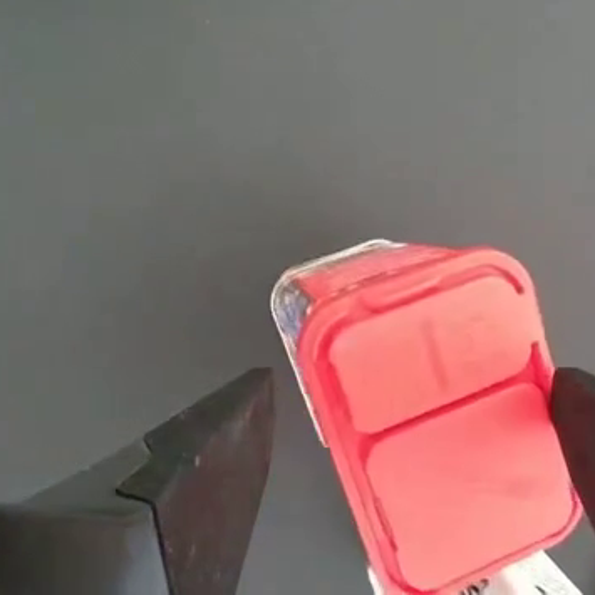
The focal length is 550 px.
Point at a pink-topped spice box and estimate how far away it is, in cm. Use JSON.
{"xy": [433, 411], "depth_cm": 10.2}
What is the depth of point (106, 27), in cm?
15.4
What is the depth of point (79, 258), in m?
0.161
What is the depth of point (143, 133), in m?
0.160
